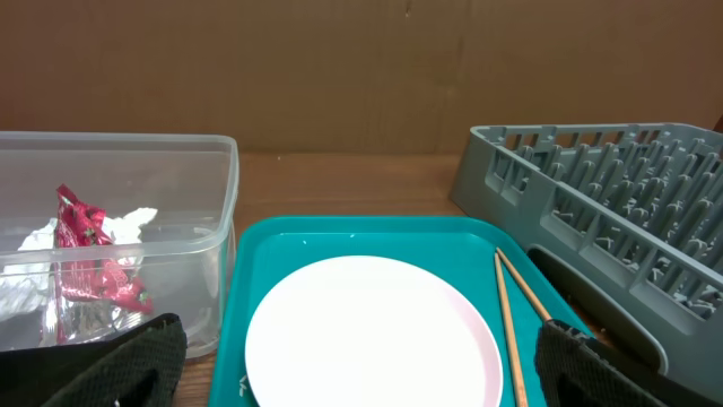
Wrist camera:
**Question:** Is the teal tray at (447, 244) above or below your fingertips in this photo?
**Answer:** Above.

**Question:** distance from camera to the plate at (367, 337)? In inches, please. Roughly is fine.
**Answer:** 11 in.

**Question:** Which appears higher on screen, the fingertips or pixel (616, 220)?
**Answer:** Pixel (616, 220).

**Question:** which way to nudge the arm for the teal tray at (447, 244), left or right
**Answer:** Right.

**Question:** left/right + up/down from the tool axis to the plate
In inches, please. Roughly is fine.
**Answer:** Right by 0 in / down by 6 in.

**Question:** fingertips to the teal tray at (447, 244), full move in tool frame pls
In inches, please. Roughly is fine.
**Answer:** Right by 4 in / down by 6 in / forward by 11 in.

